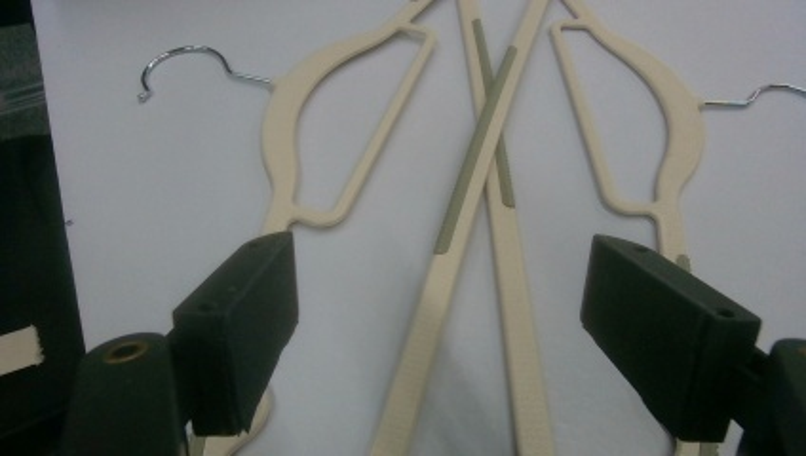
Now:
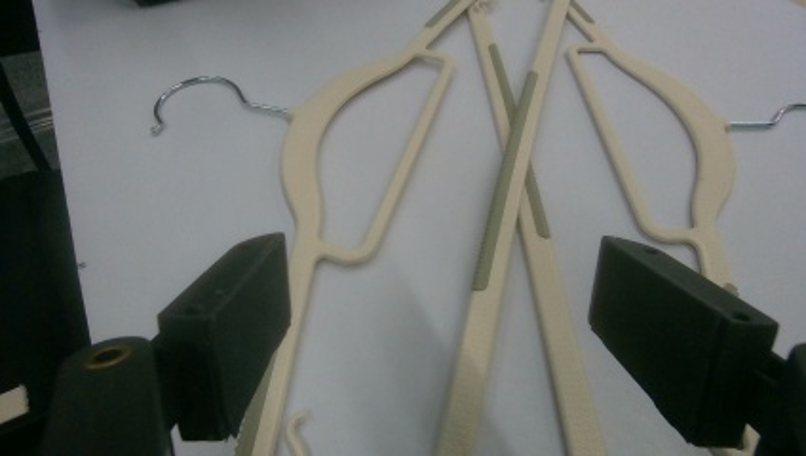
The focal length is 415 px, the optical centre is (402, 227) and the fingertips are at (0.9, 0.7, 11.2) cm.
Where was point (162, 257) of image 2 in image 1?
[145, 219]
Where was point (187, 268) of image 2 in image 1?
[168, 230]
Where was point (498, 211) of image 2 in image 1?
[466, 180]
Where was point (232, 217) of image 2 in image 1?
[212, 182]
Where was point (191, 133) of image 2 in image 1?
[177, 101]
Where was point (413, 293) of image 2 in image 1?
[378, 255]
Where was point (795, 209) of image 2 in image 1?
[757, 187]
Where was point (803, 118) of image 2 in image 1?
[778, 99]
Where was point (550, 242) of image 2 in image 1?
[514, 211]
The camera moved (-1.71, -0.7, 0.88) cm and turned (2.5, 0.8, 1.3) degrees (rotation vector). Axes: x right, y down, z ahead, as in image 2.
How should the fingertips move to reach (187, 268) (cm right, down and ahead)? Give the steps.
In image 1: (168, 230)
Lens distortion: small
With the camera's turn undone = (168, 230) rotated by (-2.5, -0.8, -1.3) degrees = (160, 254)
Parallax in x = 160 - 187 = -27 px
Pixels from centre = 160 - 402 = -242 px
Depth = (focal length * move right - pixels from centre * move ahead) / parallax = (415 * (-1.71) - (-242) * 0.88) / (-27) = (-709.65 - (-212.96)) / (-27) = -496.69 / (-27) = 18.4 cm
Right of the camera = (x - centre x) * depth / focal length = (187 - 402) * 18.4 / 415 = -9.5 cm
Down from the camera = (y - centre y) * depth / focal length = (268 - 227) * 18.4 / 415 = 1.8 cm
From the fingertips = (right, down, depth) - fingertips = (-9.5, 1.8, 18.4) - (0.9, 0.7, 11.2) = (-10.4, 1.1, 7.2) cm
Between the fingers? no
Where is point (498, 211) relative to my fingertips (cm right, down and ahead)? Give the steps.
In image 1: (466, 180)
Lens distortion: small
With the camera's turn undone = (466, 180) rotated by (-2.5, -0.8, -1.3) degrees = (459, 197)
Parallax in x = 459 - 498 = -39 px
Pixels from centre = 459 - 402 = 57 px
Depth = (focal length * move right - pixels from centre * move ahead) / parallax = (415 * (-1.71) - 57 * 0.88) / (-39) = (-709.65 - 50.16) / (-39) = -759.81 / (-39) = 19.5 cm
Right of the camera = (x - centre x) * depth / focal length = (498 - 402) * 19.5 / 415 = 4.5 cm
Down from the camera = (y - centre y) * depth / focal length = (211 - 227) * 19.5 / 415 = -0.8 cm
From the fingertips = (right, down, depth) - fingertips = (4.5, -0.8, 19.5) - (0.9, 0.7, 11.2) = (3.6, -1.5, 8.3) cm
Between the fingers? no
